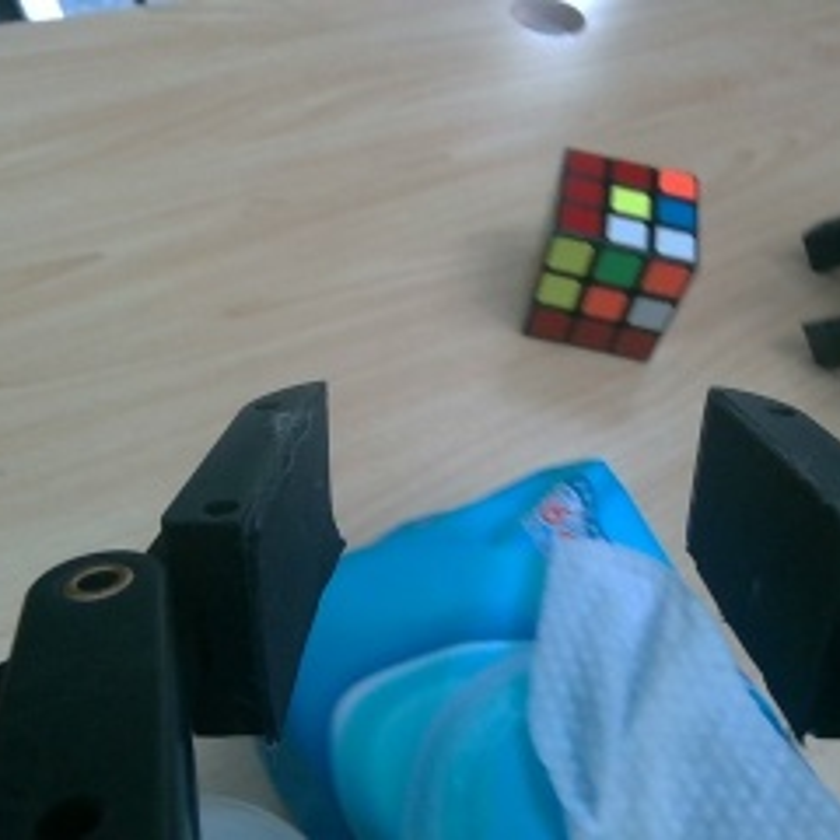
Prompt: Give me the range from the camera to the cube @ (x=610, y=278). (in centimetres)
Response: 28.9 centimetres

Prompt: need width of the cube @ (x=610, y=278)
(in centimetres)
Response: 5.5 centimetres

